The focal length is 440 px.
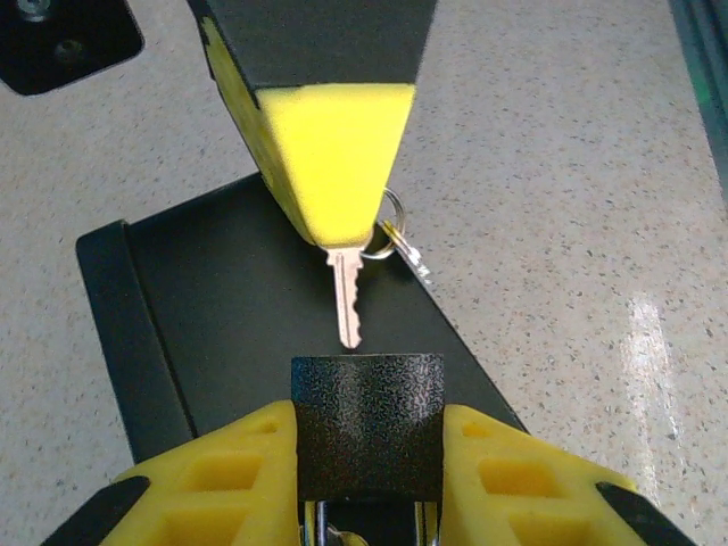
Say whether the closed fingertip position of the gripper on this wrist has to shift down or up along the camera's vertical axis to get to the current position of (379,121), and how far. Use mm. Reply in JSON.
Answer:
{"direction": "up", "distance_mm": 68}

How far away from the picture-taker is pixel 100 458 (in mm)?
284

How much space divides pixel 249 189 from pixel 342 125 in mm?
61

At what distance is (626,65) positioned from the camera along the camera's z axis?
0.389 m

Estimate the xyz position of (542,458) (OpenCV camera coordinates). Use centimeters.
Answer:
(2.8, 2.9, 6.9)

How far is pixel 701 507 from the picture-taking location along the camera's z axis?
0.238 m

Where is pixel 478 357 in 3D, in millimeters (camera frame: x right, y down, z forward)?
(74, 55, 288)

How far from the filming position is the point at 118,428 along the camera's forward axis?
292 millimetres

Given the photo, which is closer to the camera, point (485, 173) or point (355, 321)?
point (355, 321)

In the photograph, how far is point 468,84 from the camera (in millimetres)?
399

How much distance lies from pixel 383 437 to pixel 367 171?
59 millimetres

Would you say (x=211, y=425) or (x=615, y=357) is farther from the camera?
(x=615, y=357)

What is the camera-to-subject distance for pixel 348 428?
8.5 cm

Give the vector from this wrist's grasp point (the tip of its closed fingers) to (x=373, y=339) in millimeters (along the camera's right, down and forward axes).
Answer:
(1, -16, 27)

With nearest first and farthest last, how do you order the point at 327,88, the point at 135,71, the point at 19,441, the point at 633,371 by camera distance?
the point at 327,88 < the point at 633,371 < the point at 19,441 < the point at 135,71

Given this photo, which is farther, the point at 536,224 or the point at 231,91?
the point at 536,224

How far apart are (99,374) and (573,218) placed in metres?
0.361

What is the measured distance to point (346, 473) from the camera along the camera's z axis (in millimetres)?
83

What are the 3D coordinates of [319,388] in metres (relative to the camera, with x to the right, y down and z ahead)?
(-0.009, 0.023, 0.089)

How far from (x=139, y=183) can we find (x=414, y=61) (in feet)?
1.176

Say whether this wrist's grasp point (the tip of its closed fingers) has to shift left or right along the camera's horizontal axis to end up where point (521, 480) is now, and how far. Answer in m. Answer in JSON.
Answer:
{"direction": "right", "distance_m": 0.024}

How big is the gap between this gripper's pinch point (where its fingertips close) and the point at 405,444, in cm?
1.1

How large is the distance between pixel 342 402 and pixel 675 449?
10.14 inches

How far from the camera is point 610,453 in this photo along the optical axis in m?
0.254

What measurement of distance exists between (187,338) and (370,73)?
8.5cm

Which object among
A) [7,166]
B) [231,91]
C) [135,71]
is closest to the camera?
[231,91]

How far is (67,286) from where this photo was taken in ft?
1.140
